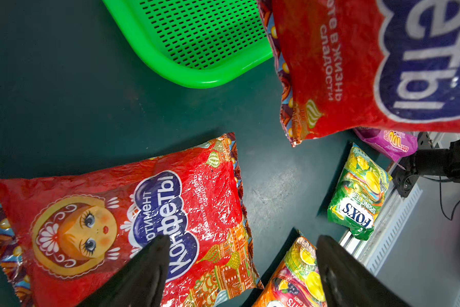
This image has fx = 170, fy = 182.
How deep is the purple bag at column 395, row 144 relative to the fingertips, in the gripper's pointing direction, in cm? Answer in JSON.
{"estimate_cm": 24.6}
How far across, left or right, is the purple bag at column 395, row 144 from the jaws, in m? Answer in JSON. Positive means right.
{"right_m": 0.303}
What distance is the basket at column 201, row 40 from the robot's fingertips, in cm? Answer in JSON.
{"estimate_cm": 27.4}
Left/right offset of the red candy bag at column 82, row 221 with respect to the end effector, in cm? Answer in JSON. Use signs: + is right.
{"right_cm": -15.4}
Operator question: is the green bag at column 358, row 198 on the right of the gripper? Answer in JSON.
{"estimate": true}
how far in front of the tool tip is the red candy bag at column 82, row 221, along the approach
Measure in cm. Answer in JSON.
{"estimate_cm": 5.5}
